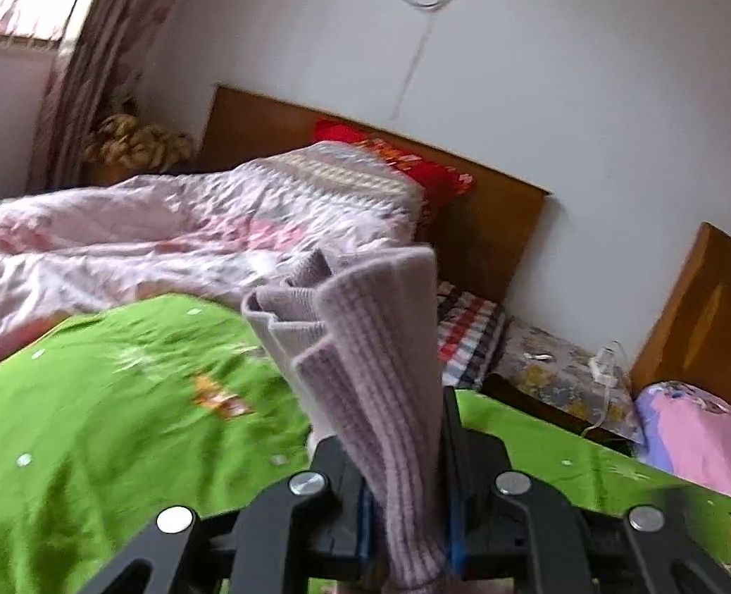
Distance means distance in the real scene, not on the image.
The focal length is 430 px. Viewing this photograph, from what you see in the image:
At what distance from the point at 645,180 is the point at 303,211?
1.19 meters

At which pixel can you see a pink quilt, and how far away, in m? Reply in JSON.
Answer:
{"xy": [84, 246], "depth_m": 0.798}

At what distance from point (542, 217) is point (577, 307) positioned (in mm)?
362

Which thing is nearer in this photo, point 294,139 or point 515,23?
point 515,23

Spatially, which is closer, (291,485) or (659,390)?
(291,485)

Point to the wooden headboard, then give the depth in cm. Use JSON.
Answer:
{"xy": [486, 232], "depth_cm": 149.9}

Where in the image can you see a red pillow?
(408, 169)

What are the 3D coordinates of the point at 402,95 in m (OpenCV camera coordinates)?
(0.125, -0.755, 1.508)

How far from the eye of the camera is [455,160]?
1474 mm

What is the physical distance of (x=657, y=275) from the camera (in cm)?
134.9

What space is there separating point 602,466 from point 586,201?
118.5cm

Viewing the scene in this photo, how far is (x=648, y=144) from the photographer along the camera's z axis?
4.105ft

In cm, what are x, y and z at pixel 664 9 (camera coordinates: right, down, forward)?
(109.5, -110.6, 108.4)

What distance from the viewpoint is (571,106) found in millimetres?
1316

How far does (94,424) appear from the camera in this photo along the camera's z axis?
0.880 feet

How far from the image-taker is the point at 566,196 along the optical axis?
4.599ft

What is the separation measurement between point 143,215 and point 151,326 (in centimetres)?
70.1

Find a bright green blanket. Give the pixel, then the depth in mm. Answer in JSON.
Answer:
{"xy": [84, 430], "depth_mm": 261}

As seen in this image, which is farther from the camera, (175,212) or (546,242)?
(546,242)

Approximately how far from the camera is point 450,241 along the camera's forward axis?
60.78 inches

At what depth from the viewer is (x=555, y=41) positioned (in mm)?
1273
